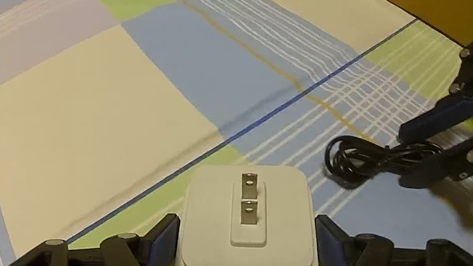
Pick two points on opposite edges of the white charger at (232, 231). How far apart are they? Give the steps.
Real span ≈ 5.6 cm
Opposite edges: (179, 231), (314, 233)
Span in pixels = √((314 − 179)² + (233 − 231)²) = 135 px
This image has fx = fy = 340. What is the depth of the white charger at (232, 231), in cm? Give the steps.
Distance = focal length × real span / span in pixels = 340 × 5.6 / 135 = 14.1 cm
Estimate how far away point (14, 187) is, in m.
0.169
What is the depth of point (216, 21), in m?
0.284
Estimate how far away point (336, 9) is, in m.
0.311
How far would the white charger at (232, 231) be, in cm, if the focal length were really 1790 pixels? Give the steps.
Distance = focal length × real span / span in pixels = 1790 × 5.6 / 135 = 74.3 cm
